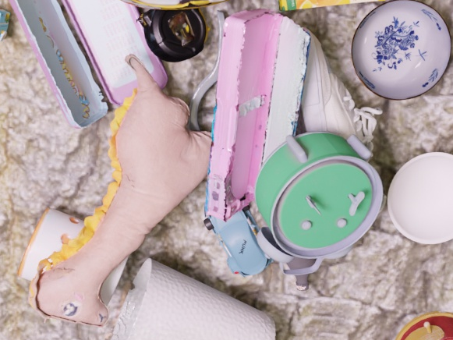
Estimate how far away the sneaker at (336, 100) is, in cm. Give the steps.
Opposite edges: (306, 29), (306, 132)
Actual size across the line of sight ≈ 11.6 cm
Size in the image = 132 - 29 = 103 px
Focal length ≈ 720 px
Distance = focal length * actual size / size in the image = 720 * 11.6 / 103 = 81.1 cm
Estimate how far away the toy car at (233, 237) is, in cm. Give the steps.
Opposite edges: (211, 215), (244, 276)
Actual size across the line of sight ≈ 8.2 cm
Size in the image = sqrt((244 - 211)^2 + (276 - 215)^2) = 69 px
Distance = focal length * actual size / size in the image = 720 * 8.2 / 69 = 85.6 cm
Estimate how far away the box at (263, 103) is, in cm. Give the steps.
Opposite edges: (263, 10), (231, 217)
Actual size across the line of sight ≈ 22.5 cm
Size in the image = sqrt((263 - 231)^2 + (217 - 10)^2) = 209 px
Distance = focal length * actual size / size in the image = 720 * 22.5 / 209 = 77.5 cm
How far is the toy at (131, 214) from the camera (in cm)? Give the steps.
Opposite edges: (176, 97), (77, 322)
Actual size across the line of sight ≈ 26.0 cm
Size in the image = sqrt((176 - 77)^2 + (322 - 97)^2) = 246 px
Distance = focal length * actual size / size in the image = 720 * 26.0 / 246 = 76.1 cm
